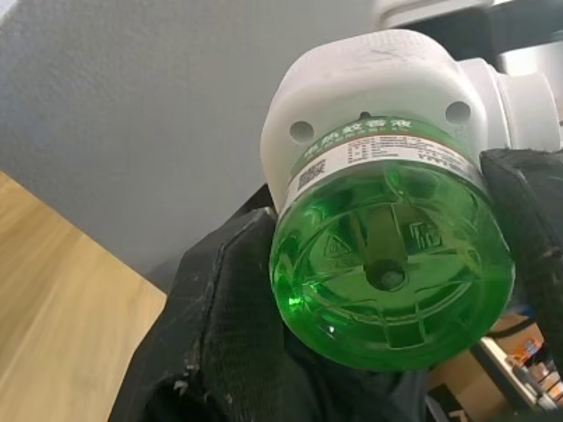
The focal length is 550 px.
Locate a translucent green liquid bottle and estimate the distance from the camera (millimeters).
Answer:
(391, 267), 100 millimeters

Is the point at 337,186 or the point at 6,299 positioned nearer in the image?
the point at 337,186

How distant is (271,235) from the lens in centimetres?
10.9

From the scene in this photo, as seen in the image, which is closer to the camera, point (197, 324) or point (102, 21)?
point (197, 324)

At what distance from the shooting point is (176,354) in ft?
0.229

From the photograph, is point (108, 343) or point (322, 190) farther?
point (108, 343)

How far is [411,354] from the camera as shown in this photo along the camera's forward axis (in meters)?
0.103

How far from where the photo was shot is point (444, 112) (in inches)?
4.51

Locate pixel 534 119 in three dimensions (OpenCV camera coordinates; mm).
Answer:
(76, -28, 158)

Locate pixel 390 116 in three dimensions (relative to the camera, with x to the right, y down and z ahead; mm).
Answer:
(23, -20, 114)

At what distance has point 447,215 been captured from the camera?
0.094m

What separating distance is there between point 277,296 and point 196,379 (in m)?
0.037

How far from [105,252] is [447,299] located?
1.653 feet

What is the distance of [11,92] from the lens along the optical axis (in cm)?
69.4

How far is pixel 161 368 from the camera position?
69mm

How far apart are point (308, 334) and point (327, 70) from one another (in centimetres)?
5.8

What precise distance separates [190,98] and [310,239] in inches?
26.32

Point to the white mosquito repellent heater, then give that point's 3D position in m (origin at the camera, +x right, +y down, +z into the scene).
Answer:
(386, 98), at (0.022, -0.024, 0.115)

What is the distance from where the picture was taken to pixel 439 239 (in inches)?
3.81
